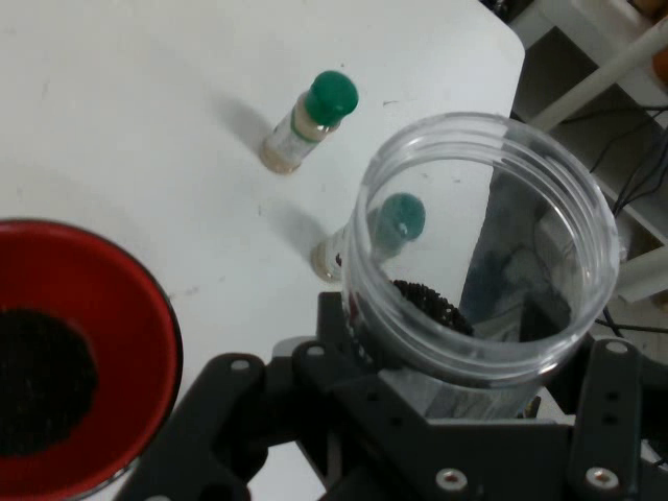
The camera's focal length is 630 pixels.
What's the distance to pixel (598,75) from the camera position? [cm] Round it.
113 cm.

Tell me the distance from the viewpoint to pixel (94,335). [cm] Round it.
40 cm.

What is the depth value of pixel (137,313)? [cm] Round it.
38 cm.

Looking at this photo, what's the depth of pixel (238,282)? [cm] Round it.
48 cm.

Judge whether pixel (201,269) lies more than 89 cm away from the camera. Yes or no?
No.

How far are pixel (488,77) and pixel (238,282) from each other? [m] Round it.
0.43 m.

